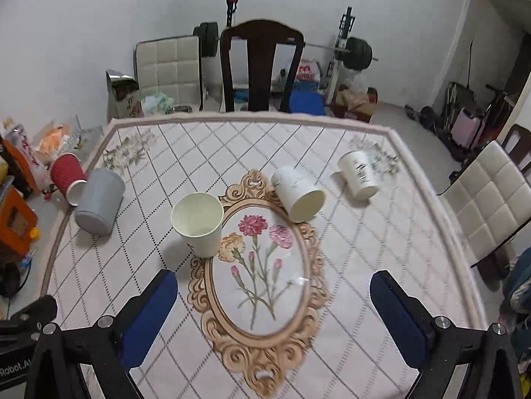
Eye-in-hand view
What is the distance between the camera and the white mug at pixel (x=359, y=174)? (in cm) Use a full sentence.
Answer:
Looking through the camera, the white mug at pixel (x=359, y=174) is about 42 centimeters away.
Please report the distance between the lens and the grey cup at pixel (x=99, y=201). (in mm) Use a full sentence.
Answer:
The grey cup at pixel (x=99, y=201) is at a depth of 304 millimeters.
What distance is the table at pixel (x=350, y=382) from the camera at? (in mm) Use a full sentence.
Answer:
Looking through the camera, the table at pixel (x=350, y=382) is about 239 millimeters away.
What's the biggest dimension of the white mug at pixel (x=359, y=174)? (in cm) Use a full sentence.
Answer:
Tip to tip, the white mug at pixel (x=359, y=174) measures about 10 centimeters.
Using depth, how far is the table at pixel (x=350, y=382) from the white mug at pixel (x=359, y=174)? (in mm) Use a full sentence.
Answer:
Measured in 3D, the distance from the table at pixel (x=350, y=382) to the white mug at pixel (x=359, y=174) is 358 millimeters.
